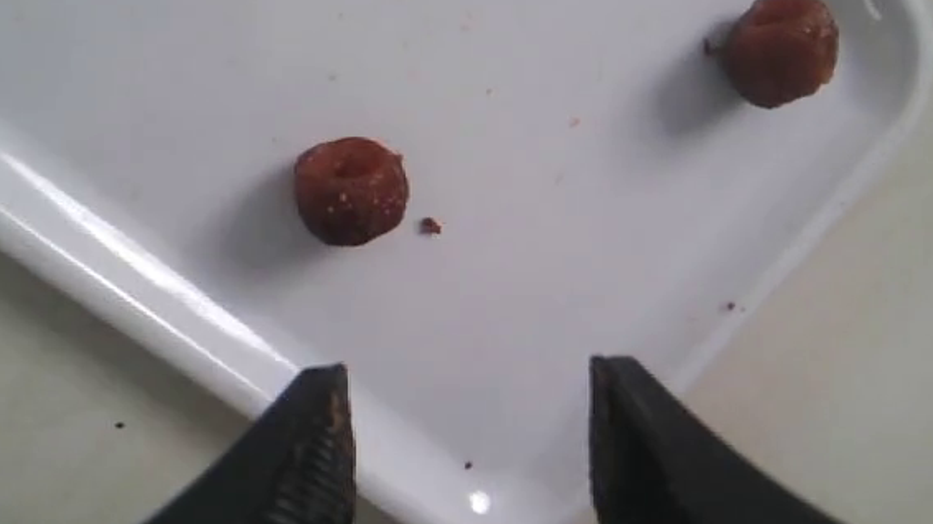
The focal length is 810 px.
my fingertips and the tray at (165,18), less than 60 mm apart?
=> no
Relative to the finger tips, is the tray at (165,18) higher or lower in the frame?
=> higher
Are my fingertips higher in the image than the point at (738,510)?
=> yes
